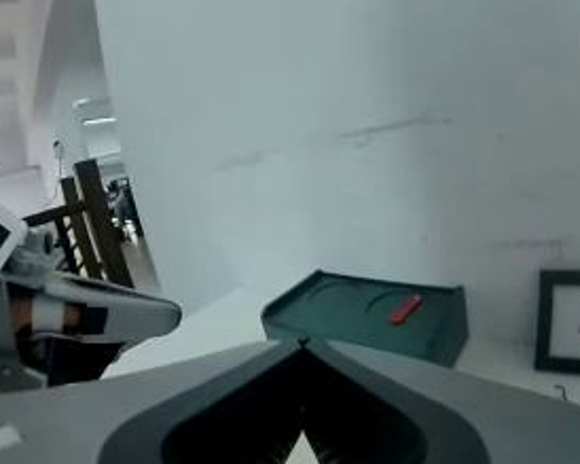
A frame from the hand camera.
The point at column 375, row 274 — depth? Reply in plain English.
=> In this image, the depth of the point at column 375, row 274 is roughly 459 mm.
Okay, the point at column 130, row 20 versus the point at column 47, row 323: which one's closer to the camera? Reply in plain English.
=> From the camera's viewpoint, the closer of the point at column 130, row 20 and the point at column 47, row 323 is the point at column 47, row 323.
What distance is the point at column 572, row 363 from the camera at? Reply in plain English.
=> The point at column 572, row 363 sits 265 mm from the camera.
What is the distance between the camera and the point at column 274, row 242? Reply in plain English.
=> From the viewpoint of this photo, the point at column 274, row 242 is 599 mm away.
